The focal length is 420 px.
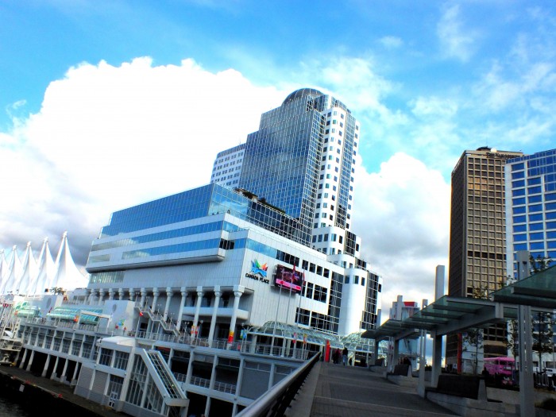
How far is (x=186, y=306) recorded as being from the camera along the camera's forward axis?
6794 cm

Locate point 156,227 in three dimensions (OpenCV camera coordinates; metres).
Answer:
(-21.54, 3.39, 75.38)

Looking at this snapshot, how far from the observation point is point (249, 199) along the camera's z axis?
7331 centimetres

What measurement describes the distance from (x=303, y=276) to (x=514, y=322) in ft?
108

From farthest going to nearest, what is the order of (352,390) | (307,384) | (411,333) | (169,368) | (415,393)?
(169,368) → (411,333) → (415,393) → (352,390) → (307,384)

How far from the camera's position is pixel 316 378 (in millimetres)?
17219

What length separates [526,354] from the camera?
13.5 meters

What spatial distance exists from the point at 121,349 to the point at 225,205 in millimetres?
27362

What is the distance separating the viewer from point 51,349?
224 ft

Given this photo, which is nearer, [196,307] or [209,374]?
[209,374]

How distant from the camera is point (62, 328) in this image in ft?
221

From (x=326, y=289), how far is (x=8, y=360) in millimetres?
58622

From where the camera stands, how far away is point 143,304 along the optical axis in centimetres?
7406

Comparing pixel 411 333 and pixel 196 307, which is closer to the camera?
pixel 411 333

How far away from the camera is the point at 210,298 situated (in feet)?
221

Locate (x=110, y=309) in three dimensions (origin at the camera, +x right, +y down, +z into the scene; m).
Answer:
(-26.82, 16.18, 68.00)

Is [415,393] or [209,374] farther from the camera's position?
[209,374]

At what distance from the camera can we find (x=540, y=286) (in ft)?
37.3

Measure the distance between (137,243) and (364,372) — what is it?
175ft

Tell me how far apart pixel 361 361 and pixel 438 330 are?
167 ft

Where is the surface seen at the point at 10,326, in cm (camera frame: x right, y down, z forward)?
(-5001, 2199, 7931)

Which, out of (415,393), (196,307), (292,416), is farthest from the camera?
(196,307)

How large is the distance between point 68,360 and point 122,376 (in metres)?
23.0
